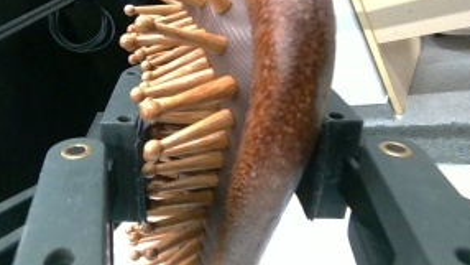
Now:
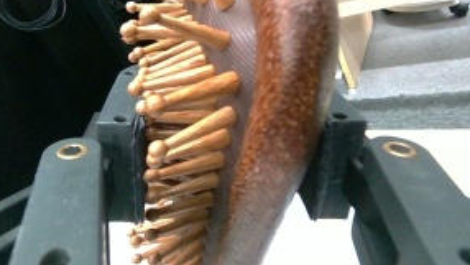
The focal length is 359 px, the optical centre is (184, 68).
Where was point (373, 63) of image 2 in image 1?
[422, 88]
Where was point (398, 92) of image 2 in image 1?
[450, 120]
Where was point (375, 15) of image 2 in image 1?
[424, 38]
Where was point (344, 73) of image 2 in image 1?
[390, 97]
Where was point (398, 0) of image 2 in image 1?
[448, 26]
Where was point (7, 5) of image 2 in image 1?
[61, 29]
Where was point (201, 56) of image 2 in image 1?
moved
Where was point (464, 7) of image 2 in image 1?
out of view
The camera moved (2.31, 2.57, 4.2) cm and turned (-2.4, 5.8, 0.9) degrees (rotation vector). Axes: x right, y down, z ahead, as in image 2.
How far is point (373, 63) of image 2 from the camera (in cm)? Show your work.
In image 1: (422, 88)
Lens distortion: small
Without the rotation = (422, 88) rotated by (2.4, -5.8, -0.9) degrees = (373, 69)
Disparity in y = 69 − 63 = 6 px, too small to triangulate
Estimated depth ≈ 150.7 cm
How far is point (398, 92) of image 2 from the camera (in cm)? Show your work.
In image 1: (450, 120)
Lens distortion: small
Without the rotation = (450, 120) rotated by (2.4, -5.8, -0.9) degrees = (397, 98)
Disparity in y = 98 − 92 = 6 px, too small to triangulate
Estimated depth ≈ 128.8 cm
